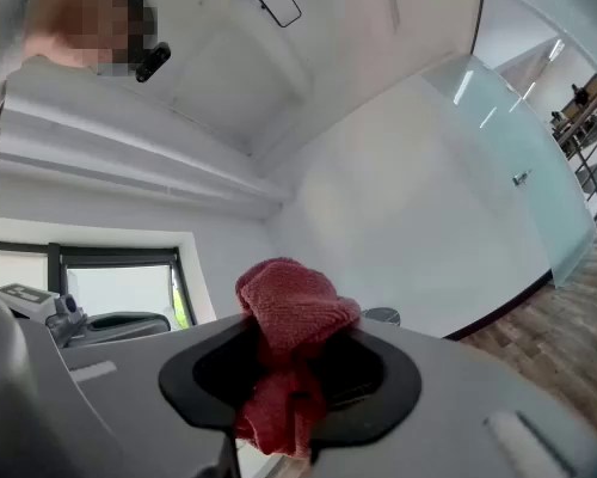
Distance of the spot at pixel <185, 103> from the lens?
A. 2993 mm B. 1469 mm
B
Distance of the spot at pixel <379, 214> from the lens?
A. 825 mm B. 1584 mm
B
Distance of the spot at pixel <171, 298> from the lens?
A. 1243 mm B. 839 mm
A
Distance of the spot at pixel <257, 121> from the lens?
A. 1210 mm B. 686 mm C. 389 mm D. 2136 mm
D
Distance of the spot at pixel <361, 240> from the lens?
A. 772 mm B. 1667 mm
B
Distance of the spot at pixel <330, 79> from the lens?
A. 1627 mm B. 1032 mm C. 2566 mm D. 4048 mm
A
